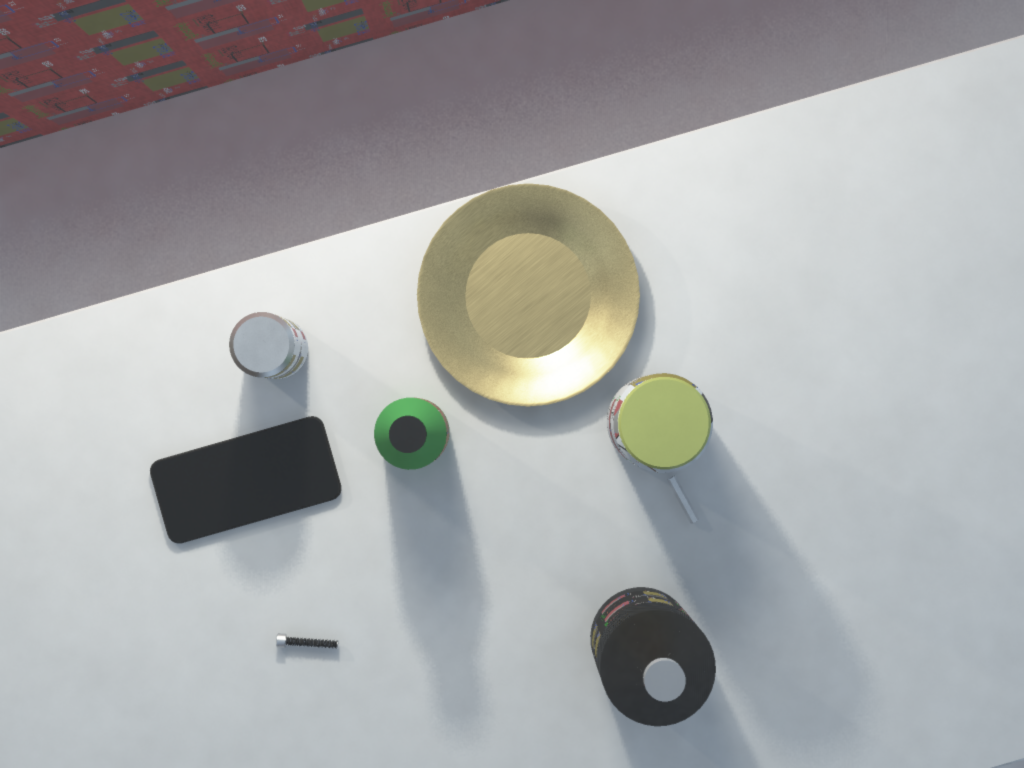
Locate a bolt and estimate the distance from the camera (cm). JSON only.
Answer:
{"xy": [304, 642], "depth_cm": 199.8}

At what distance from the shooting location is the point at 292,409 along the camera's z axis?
200.9 cm

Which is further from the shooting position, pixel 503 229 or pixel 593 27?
pixel 593 27

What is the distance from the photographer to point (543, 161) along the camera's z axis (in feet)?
9.266

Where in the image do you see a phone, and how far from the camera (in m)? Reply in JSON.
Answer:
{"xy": [245, 479], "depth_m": 2.000}

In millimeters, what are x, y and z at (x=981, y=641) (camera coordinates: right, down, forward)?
(404, 222, 2008)

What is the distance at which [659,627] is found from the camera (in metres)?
1.755

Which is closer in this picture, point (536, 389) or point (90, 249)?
point (536, 389)

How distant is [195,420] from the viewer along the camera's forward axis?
6.591ft

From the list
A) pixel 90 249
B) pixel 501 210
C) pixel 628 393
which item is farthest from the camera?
pixel 90 249

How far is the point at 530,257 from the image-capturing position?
6.582ft

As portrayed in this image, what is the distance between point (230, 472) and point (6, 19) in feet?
1.617

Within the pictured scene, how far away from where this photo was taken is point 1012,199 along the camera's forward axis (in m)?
2.011

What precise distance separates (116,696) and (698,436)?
56.0 centimetres

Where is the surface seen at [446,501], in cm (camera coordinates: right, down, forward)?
(-5.6, 10.1, 200.8)

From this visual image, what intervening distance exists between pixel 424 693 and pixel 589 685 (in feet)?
0.467

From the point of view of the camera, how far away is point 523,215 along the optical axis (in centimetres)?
200.0

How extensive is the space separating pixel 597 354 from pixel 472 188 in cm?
86.5

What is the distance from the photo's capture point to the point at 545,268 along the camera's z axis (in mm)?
2006
